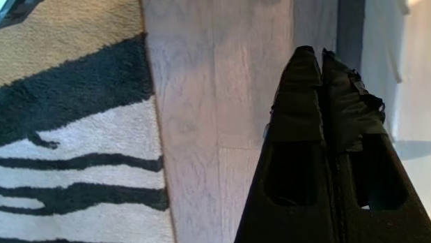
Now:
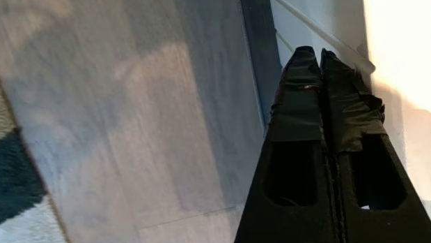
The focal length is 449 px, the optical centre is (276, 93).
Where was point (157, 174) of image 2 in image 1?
[247, 104]
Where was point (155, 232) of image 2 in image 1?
[232, 154]
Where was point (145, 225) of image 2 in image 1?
[226, 145]
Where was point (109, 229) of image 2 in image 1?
[195, 139]
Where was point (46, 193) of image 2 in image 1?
[153, 93]
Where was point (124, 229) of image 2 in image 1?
[208, 143]
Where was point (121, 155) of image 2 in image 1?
[221, 79]
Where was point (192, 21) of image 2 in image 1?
out of view
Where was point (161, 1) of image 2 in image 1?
out of view
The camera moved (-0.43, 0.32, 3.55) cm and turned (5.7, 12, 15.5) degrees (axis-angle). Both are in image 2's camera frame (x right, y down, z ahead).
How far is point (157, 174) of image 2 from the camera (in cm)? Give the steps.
In image 1: (247, 104)
Lens distortion: small
Corrected for the turn = (247, 104) rotated by (-5.7, -12, -15.5) degrees = (161, 171)
Parallax in x = 161 - 157 = 4 px, too small to triangulate
Estimated depth ~ 55.2 cm
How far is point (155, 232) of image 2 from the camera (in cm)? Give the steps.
In image 1: (232, 154)
Lens distortion: small
Corrected for the turn = (232, 154) rotated by (-5.7, -12, -15.5) degrees = (159, 227)
Parallax in y = 227 - 232 = -5 px, too small to triangulate
Estimated depth ~ 57.7 cm
